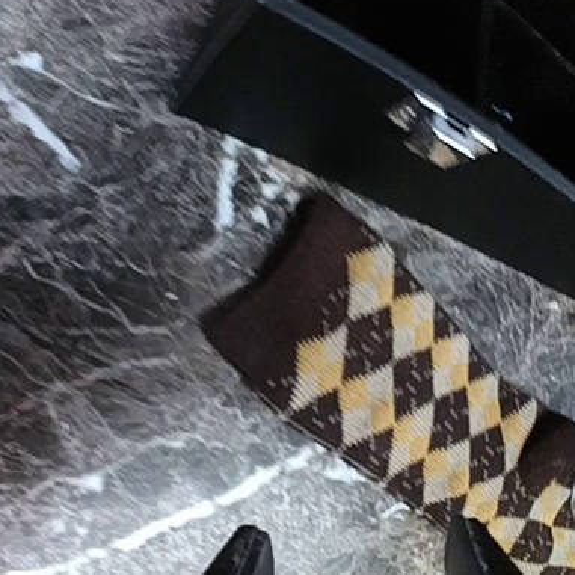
Q1. in the frame, does the metal latch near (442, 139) sit left or right of the marble?
1) left 2) right
A1. 2

Q2. Which vertical direction in the image should the gripper move in to avoid contact with the metal latch?
1) up 2) down
A2. 2

Q3. As seen in the frame, should the marble be carried up or down to reach the metal latch?
1) up 2) down
A3. 1

